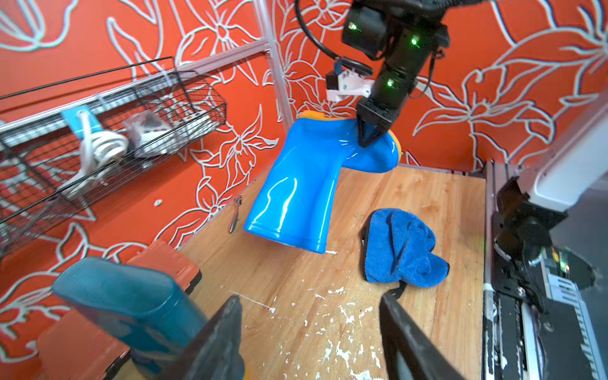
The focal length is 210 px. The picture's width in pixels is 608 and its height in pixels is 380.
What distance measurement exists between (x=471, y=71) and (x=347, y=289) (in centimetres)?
59.1

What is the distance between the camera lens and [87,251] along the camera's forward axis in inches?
19.16

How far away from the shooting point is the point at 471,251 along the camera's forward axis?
1.463 feet

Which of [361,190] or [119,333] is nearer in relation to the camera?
[119,333]

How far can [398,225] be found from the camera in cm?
48.6

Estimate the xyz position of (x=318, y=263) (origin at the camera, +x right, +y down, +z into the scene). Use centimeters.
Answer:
(2.5, 17.3, 49.8)

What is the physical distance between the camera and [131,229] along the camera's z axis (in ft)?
1.800

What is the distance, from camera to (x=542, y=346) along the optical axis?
31.5 centimetres

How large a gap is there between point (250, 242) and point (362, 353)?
355 millimetres

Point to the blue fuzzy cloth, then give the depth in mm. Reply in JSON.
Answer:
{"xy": [401, 250], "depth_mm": 428}

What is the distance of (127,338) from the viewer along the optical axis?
0.240m

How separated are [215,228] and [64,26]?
0.504 meters

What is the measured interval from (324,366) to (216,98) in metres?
0.687

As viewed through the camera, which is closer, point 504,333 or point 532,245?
point 504,333

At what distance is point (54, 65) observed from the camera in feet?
1.262

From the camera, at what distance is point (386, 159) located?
1.318 ft

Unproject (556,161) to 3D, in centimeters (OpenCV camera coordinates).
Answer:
(35.9, -3.0, 30.7)

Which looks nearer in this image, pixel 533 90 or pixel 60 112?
pixel 60 112
